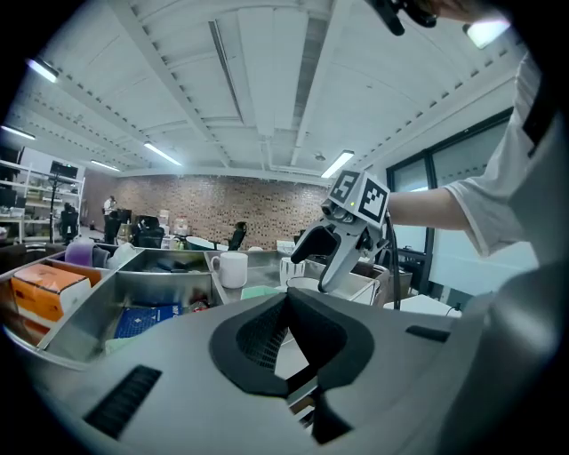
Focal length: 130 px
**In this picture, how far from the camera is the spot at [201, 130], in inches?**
The depth is 71.4 in.

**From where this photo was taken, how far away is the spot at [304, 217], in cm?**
359.0 cm.

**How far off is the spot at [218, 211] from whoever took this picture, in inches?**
131.5 in, roughly.

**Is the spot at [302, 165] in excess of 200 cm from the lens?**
yes

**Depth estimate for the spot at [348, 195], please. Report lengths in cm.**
About 18.5 cm from the camera.

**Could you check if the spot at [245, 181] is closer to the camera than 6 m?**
yes

